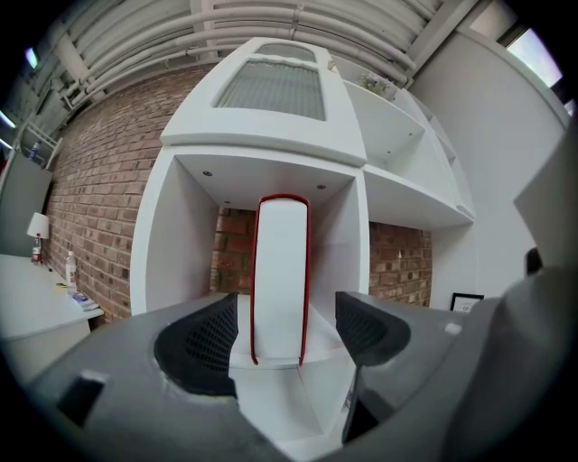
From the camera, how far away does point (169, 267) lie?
0.508 ft

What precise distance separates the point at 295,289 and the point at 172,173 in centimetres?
21.2

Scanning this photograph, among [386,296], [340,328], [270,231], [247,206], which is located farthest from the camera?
[386,296]

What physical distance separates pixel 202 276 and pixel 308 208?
0.940ft

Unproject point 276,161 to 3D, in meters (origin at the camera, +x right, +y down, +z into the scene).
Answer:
(-0.016, -0.087, 0.166)

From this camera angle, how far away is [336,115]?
176mm

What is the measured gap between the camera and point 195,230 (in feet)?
0.763

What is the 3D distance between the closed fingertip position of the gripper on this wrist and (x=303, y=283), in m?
0.015

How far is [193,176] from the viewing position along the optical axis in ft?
0.634

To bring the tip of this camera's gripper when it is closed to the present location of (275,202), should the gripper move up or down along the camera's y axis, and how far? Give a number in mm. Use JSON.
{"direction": "up", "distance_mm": 79}

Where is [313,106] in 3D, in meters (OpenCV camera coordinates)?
(0.041, -0.205, 0.178)

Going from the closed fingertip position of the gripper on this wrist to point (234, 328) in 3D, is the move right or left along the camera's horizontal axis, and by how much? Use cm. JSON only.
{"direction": "left", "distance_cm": 4.5}

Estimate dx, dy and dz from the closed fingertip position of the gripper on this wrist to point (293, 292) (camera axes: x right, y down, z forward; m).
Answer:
(-0.003, 0.007, 0.012)

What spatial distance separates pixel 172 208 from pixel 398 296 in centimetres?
82.4

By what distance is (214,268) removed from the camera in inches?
15.48

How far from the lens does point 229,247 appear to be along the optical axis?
413 mm

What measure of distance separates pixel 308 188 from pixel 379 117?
1.379 ft

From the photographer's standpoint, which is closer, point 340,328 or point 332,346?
point 340,328

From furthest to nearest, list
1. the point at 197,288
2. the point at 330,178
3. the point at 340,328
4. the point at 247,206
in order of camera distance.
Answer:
the point at 247,206, the point at 197,288, the point at 330,178, the point at 340,328

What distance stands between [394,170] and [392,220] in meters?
0.253

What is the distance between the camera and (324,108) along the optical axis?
7.09 inches

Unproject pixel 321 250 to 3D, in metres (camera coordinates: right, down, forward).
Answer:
(0.063, 0.043, 0.264)

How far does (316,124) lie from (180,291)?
338mm

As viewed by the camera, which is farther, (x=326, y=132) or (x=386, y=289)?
(x=386, y=289)

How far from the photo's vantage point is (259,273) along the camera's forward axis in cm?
12.6

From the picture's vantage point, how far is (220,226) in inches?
16.42

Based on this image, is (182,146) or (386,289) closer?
(182,146)
